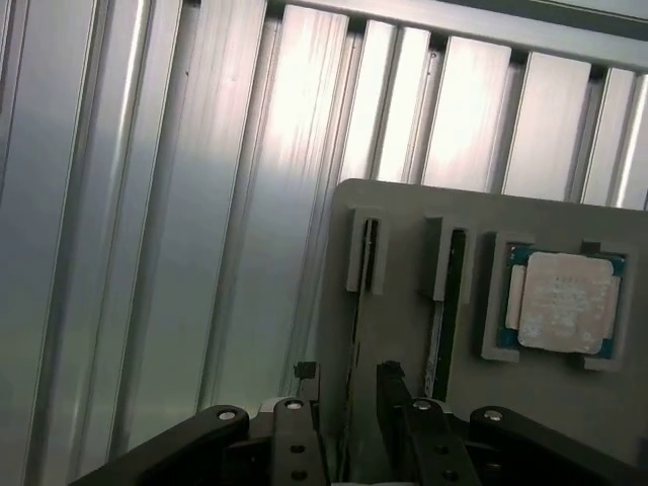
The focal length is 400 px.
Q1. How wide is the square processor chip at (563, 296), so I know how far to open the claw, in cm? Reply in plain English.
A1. The square processor chip at (563, 296) is roughly 4.8 cm across.

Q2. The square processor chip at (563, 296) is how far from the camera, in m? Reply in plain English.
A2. The distance from the camera to the square processor chip at (563, 296) is 0.174 m.

